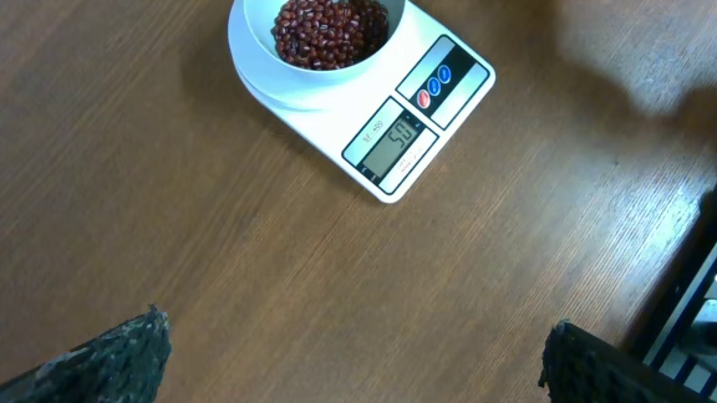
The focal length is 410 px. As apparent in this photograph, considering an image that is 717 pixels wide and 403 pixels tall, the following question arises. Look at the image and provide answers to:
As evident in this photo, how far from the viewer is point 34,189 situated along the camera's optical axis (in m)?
0.37

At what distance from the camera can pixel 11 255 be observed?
0.36 m

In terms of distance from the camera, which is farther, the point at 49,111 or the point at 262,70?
the point at 49,111

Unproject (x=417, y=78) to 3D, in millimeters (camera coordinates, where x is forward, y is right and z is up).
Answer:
(346, 51, 106)

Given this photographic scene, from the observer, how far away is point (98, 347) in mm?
75

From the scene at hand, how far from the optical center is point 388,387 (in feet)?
1.09

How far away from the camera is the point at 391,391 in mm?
332

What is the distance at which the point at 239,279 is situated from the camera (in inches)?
13.78

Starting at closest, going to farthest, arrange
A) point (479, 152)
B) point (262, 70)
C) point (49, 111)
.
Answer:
1. point (262, 70)
2. point (479, 152)
3. point (49, 111)

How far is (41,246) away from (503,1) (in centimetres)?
48.0

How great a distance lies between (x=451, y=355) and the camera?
1.094 ft

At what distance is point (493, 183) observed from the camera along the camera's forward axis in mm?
352

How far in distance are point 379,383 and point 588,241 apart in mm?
214

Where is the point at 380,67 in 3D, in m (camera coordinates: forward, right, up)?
(0.344, 0.019, 0.114)

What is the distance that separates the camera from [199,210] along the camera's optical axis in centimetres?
36.1

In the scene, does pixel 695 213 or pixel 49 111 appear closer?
pixel 695 213

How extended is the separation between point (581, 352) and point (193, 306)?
0.33m

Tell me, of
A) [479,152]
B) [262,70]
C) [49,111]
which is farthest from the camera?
[49,111]

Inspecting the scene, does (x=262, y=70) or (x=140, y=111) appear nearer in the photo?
(x=262, y=70)

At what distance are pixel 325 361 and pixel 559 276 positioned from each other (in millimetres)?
209

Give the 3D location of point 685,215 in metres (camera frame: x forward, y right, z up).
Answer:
(0.341, 0.281, -0.012)

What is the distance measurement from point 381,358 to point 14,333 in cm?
31.9

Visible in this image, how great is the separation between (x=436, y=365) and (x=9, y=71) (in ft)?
1.58
